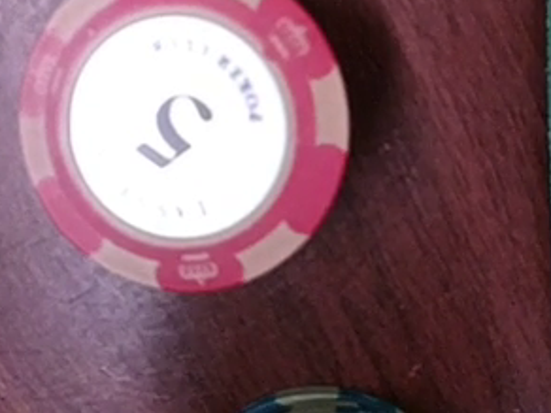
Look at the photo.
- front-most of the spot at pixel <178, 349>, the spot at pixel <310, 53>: the spot at pixel <310, 53>
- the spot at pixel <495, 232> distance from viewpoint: 9.2 cm
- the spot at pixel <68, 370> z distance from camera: 10.5 cm
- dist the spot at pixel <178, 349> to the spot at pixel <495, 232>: 5.3 cm
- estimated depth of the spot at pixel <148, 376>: 10.4 cm
